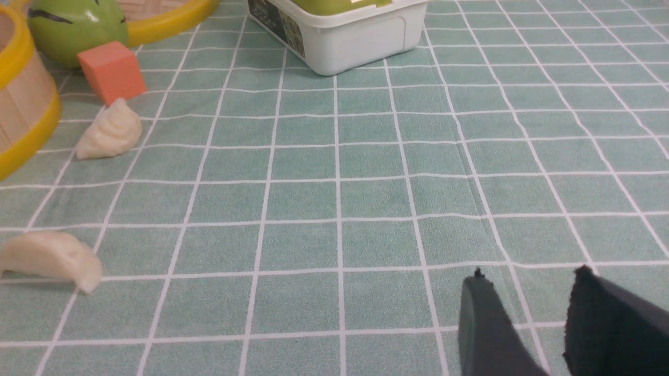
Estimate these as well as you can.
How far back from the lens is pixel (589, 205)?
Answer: Roughly 31.1 cm.
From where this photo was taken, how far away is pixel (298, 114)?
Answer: 38.9 cm or so.
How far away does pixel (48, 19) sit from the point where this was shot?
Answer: Around 37.9 cm.
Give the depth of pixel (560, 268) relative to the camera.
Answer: About 27.4 cm.
